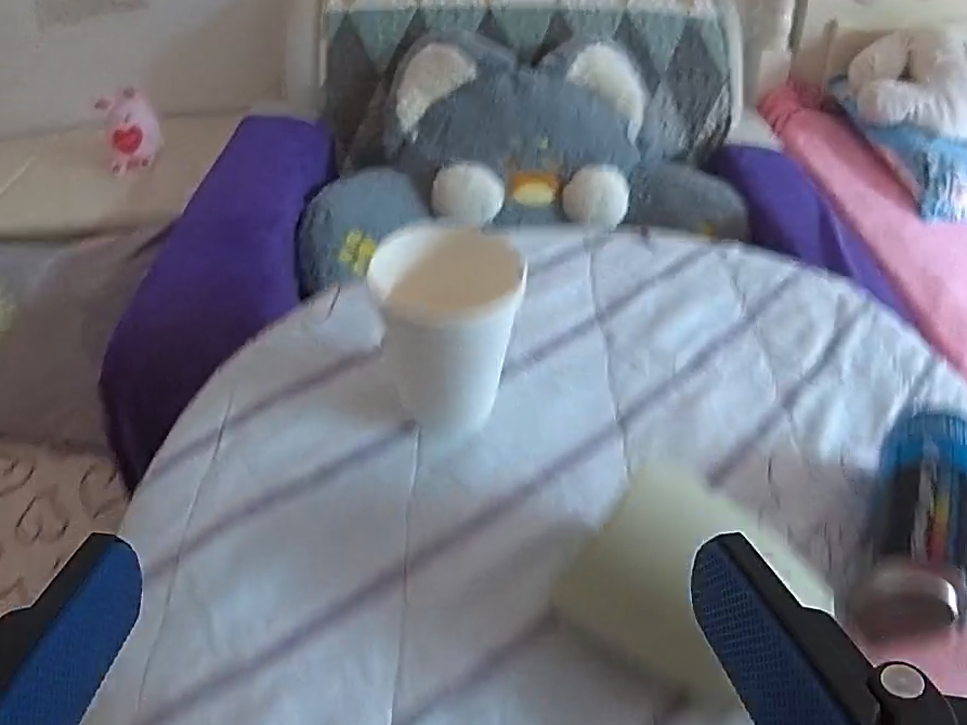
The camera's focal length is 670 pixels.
What is the longest dimension of the white paper cup? Roughly is fine. Say it as you would aloud.
=> Ten centimetres
Tell me the width of the white paper cup in the real world. Roughly is fine. Say it as you would aloud.
=> Six centimetres
farther from camera: the blue-and-black can or the white paper cup?
=> The white paper cup
What distance is there between the blue-and-black can at (916,590) and the white paper cup at (447,287)? Roughly is fine. Say it as you would aloud.
=> Twenty-seven centimetres
